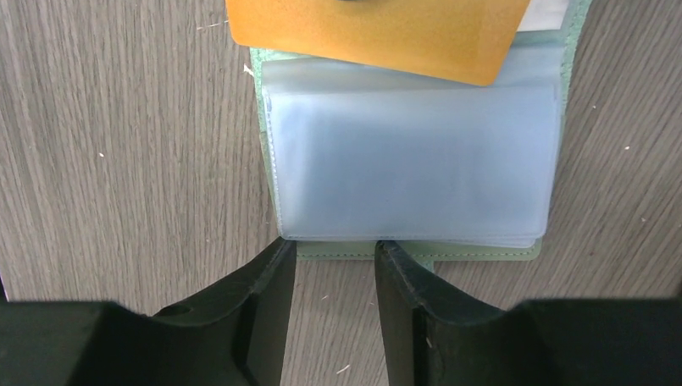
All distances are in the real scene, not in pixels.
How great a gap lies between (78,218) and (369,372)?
15.6cm

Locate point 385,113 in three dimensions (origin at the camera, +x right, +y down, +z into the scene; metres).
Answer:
(0.015, -0.025, 0.119)

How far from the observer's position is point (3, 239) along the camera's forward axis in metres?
0.166

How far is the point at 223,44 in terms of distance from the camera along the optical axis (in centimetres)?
12.4

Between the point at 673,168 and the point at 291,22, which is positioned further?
the point at 673,168

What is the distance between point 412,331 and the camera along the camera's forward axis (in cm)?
7.2

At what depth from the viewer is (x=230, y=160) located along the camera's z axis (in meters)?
0.142

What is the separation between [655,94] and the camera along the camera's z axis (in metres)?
0.121

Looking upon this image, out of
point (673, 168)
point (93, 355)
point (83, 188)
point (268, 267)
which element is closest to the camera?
point (93, 355)

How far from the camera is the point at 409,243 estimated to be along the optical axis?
0.145m

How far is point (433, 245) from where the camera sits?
5.81 inches

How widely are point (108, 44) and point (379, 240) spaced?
0.389ft

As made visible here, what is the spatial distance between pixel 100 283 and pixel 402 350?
0.159m

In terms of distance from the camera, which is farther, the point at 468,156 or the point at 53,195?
the point at 53,195

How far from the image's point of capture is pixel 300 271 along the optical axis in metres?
0.162

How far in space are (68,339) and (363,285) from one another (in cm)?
13.9

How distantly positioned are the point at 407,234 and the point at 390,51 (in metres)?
0.063

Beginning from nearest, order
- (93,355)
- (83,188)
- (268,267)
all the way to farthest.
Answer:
(93,355), (268,267), (83,188)

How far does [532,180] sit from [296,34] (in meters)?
0.090

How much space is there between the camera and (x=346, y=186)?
129 millimetres

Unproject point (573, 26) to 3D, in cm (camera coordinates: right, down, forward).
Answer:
(7.1, -5.1, 11.1)

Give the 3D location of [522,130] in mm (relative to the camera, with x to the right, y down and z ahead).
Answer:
(58, -20, 118)

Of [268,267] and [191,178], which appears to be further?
[191,178]
